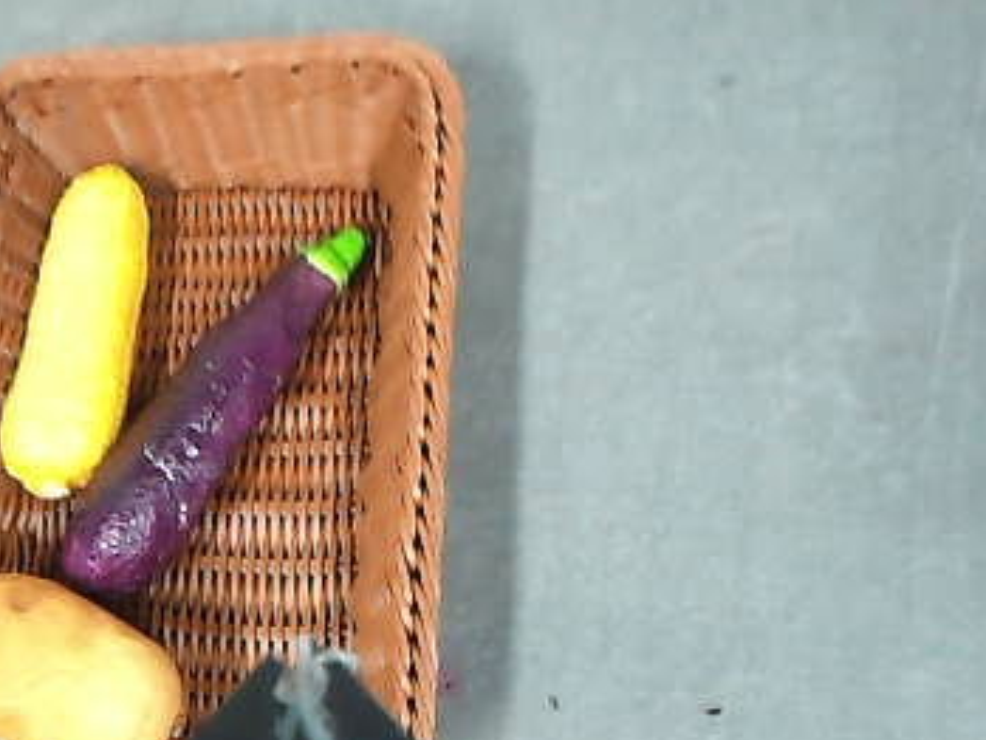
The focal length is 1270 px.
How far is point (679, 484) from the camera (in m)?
0.460
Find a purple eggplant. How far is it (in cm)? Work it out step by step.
Location: (202, 425)
Opposite edges: (89, 592), (308, 246)
Span in pixels = √((308 − 89)² + (592 − 246)²) = 409 px
Physical span ≈ 14.7 cm
Depth = focal length × physical span / span in pixels = 1270 × 14.7 / 409 = 45.6 cm
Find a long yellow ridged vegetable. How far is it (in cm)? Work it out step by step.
Location: (80, 326)
Opposite edges: (40, 498), (125, 170)
Span in pixels = √((125 − 40)² + (498 − 170)²) = 339 px
Physical span ≈ 13.0 cm
Depth = focal length × physical span / span in pixels = 1270 × 13.0 / 339 = 48.7 cm
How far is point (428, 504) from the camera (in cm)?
41.1
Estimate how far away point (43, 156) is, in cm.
50.6
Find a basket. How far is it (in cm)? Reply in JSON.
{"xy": [411, 331], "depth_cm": 43.2}
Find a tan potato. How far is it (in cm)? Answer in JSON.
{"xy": [52, 670], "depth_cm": 40.5}
